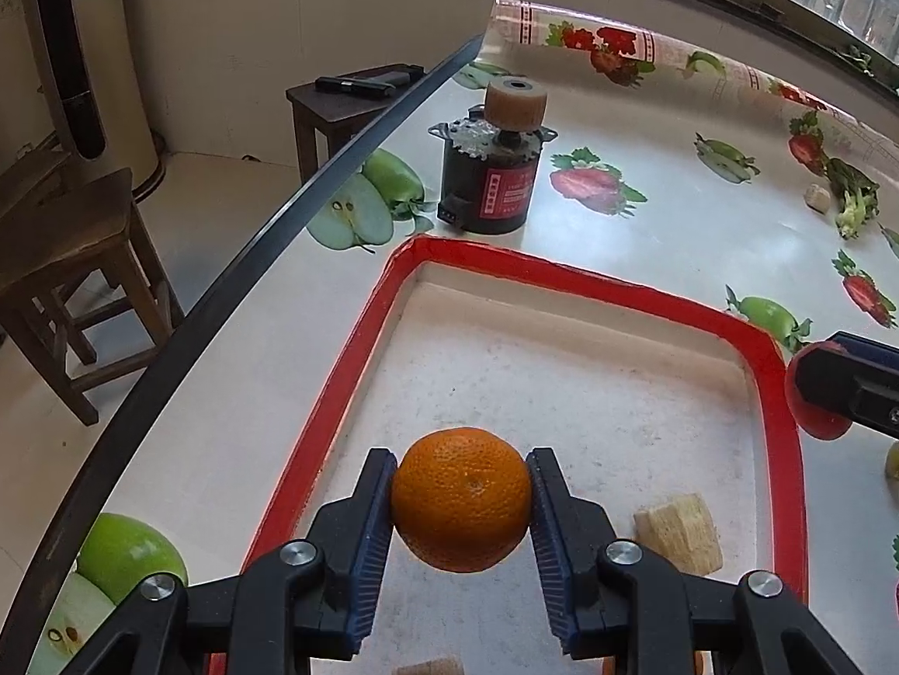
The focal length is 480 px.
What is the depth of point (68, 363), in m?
0.98
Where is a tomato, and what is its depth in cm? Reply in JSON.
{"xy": [821, 423], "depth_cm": 12.0}
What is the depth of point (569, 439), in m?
0.20
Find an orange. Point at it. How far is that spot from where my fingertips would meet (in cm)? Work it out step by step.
Where the fingertips would meet: at (457, 463), depth: about 13.1 cm
Orange: at (459, 486), depth: about 9.9 cm
Forward = object depth - fingertip depth = 9.9 - 13.1 = -3.2 cm
Right of the fingertips: about 0.0 cm
Down from the fingertips: about -0.3 cm
Total distance = sqrt(forward^2 + right^2 + down^2) = sqrt((-3.2)^2 + 0.0^2 + (-0.3)^2) = 3.2 cm
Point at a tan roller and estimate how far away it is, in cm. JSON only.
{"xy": [515, 104], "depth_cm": 23.0}
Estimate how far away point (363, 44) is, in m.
1.21
